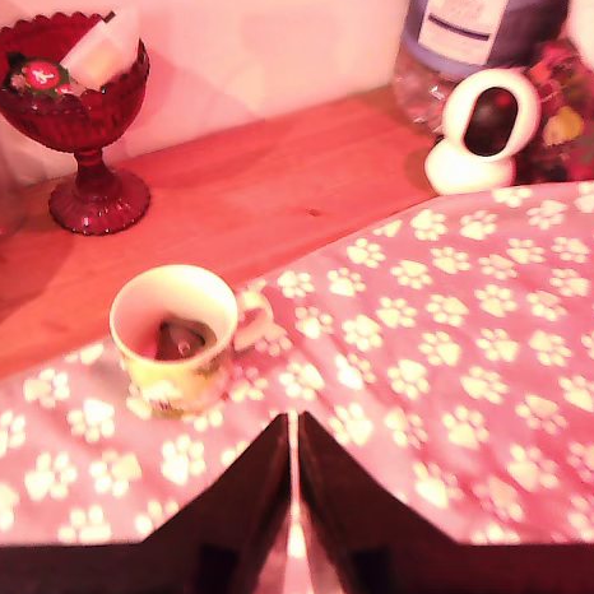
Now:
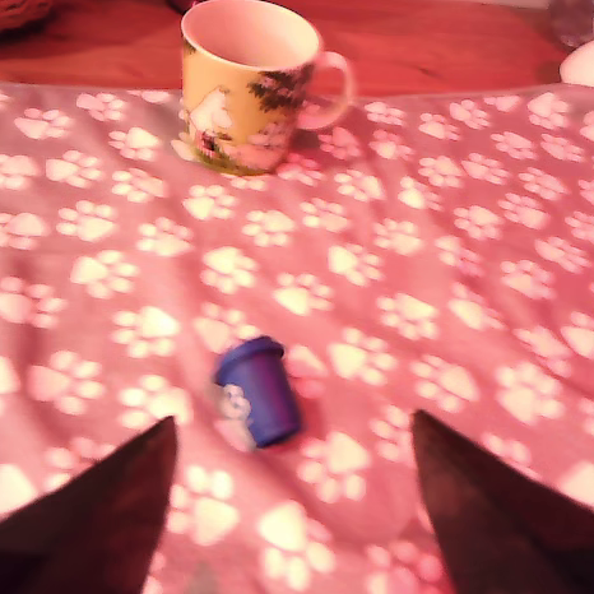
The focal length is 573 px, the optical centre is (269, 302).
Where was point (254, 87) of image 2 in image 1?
[196, 371]
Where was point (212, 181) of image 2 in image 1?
[176, 432]
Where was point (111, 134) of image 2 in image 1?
[69, 418]
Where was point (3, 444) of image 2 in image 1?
out of view
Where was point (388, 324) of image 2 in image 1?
hidden
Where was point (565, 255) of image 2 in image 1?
[488, 386]
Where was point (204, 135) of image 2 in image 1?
[159, 403]
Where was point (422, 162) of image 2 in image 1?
[344, 328]
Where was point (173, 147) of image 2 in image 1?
[129, 408]
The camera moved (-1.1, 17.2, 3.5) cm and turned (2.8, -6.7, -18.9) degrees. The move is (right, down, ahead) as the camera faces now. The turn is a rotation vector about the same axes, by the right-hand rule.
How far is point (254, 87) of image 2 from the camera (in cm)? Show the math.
Same point in image 1: (196, 371)
Lens distortion: small
With the camera's turn undone = (196, 371) rotated by (-2.8, 6.7, 18.9) degrees = (239, 382)
Disparity in y = 382 - 87 = 295 px
Pixels from centre = 382 - 302 = 80 px
Depth = (focal length * move down - pixels from centre * move ahead) / disparity = (573 * 17.2 - 80 * 3.5) / 295 = (9855.6 - 280) / 295 = 9575.6 / 295 = 32.5 cm
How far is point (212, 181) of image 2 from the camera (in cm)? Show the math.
Same point in image 1: (176, 432)
Lens distortion: small
With the camera's turn undone = (176, 432) rotated by (-2.8, 6.7, 18.9) degrees = (201, 433)
Disparity in y = 433 - 181 = 252 px
Pixels from centre = 433 - 302 = 131 px
Depth = (focal length * move down - pixels from centre * move ahead) / disparity = (573 * 17.2 - 131 * 3.5) / 252 = (9855.6 - 458.5) / 252 = 9397.1 / 252 = 37.3 cm
